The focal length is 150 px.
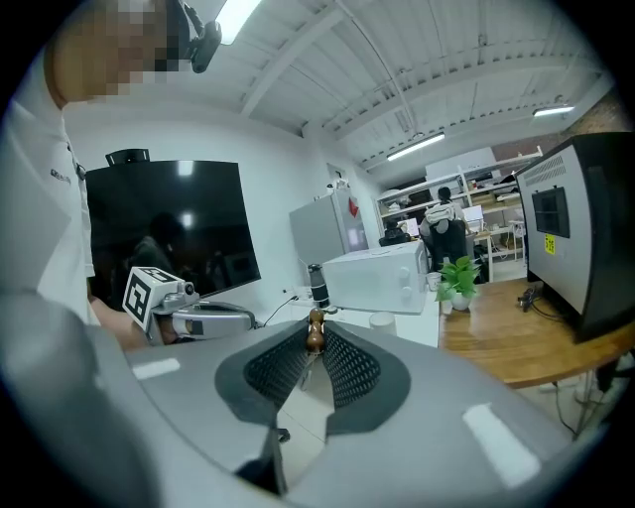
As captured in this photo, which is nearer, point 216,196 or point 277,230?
point 216,196

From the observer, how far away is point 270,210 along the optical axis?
4.481 ft

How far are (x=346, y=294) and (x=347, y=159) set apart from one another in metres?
2.483

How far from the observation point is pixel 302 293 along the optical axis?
38.80 inches

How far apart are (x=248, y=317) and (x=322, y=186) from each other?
1.930 m

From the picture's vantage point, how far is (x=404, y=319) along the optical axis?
506 mm

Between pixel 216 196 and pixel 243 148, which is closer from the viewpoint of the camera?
pixel 216 196

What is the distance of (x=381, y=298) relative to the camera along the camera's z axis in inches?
23.52

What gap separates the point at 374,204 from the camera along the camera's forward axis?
339.4cm

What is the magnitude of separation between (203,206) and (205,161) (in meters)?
0.279

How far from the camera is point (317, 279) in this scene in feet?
2.724

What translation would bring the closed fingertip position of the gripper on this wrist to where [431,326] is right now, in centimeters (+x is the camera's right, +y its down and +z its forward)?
(39.4, 20.8, 30.4)

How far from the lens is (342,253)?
1.177m

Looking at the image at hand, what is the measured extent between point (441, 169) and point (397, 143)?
1687mm

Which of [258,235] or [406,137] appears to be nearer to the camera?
[258,235]

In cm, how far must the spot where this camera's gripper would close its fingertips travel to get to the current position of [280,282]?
129.5

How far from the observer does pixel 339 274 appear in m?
0.730

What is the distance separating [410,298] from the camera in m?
0.512

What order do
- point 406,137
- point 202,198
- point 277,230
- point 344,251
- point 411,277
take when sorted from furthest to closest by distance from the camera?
point 406,137, point 277,230, point 344,251, point 202,198, point 411,277

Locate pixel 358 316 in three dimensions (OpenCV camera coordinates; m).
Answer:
(0.186, 0.298, 0.643)

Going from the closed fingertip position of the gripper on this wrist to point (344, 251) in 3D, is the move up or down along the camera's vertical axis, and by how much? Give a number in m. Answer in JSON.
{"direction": "up", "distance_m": 0.049}

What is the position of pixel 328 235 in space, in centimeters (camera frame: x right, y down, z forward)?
(8.9, -12.8, 123.5)

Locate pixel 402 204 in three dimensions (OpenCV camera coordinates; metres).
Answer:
(2.407, -1.320, 3.866)

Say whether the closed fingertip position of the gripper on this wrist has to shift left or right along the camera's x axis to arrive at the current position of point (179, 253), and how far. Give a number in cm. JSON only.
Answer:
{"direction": "left", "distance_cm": 60.5}

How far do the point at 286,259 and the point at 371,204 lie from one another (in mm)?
2726

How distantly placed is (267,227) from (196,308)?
1220 millimetres

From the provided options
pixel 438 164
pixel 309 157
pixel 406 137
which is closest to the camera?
pixel 309 157
